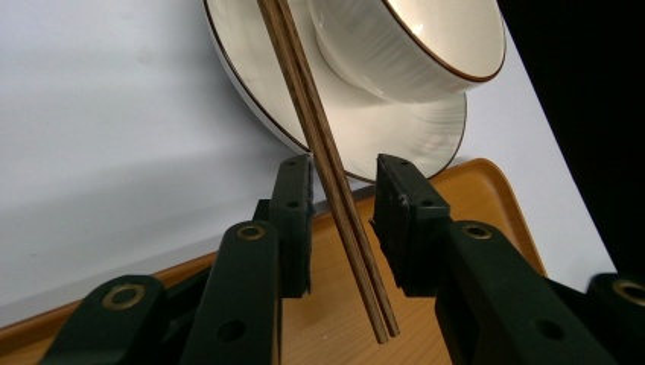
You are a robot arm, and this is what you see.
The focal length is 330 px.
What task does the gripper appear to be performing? Handling a pair of chopsticks
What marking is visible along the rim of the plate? A thin dark line
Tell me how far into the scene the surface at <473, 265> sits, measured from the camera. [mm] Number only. 62
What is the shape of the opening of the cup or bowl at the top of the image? Round
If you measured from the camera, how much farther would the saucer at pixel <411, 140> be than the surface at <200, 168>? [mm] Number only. 68
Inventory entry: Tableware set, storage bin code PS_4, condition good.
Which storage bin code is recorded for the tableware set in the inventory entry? The recorded storage bin code is PS_4.
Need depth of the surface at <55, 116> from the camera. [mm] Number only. 114
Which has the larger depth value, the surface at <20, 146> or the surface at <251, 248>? surface at <20, 146>
